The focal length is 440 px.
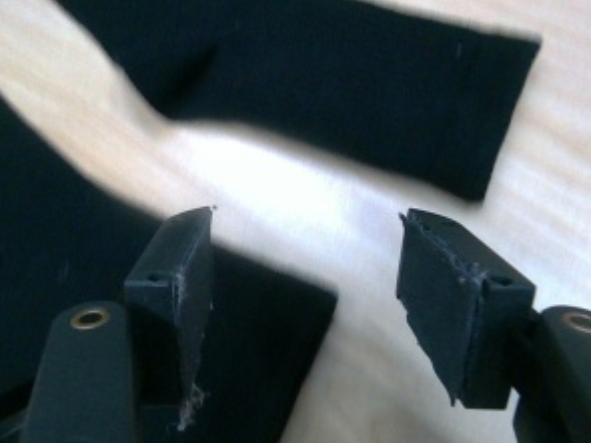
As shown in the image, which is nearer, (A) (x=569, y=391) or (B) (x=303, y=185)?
(A) (x=569, y=391)

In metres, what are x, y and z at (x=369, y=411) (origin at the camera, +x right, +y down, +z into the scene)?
(0.021, 0.054, 0.124)

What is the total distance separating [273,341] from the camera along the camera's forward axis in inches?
4.46

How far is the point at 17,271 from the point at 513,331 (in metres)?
0.14

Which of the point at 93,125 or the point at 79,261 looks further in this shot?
the point at 93,125

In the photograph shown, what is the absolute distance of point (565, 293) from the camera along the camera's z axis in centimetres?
13.6

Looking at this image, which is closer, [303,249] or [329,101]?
[303,249]

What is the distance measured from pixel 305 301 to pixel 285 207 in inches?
1.35

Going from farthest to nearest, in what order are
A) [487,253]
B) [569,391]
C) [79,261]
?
[79,261] > [487,253] > [569,391]

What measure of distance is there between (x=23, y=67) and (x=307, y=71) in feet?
0.40

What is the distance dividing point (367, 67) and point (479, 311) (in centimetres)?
12.3

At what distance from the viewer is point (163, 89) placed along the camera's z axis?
171mm

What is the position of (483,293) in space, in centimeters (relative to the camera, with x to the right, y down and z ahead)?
(3.0, 1.2, 7.3)

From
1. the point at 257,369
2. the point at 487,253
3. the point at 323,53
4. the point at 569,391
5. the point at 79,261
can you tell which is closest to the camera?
the point at 569,391

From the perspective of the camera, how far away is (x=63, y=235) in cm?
13.7

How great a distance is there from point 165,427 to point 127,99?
0.414 ft

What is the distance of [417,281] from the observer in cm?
9.6

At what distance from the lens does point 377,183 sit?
0.15 metres

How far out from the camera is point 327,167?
0.16 meters

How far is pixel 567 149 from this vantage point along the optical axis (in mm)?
156

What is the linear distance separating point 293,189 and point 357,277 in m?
0.04

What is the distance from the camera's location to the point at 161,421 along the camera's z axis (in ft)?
0.33

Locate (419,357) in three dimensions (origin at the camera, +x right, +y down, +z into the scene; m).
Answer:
(0.036, 0.040, 0.129)
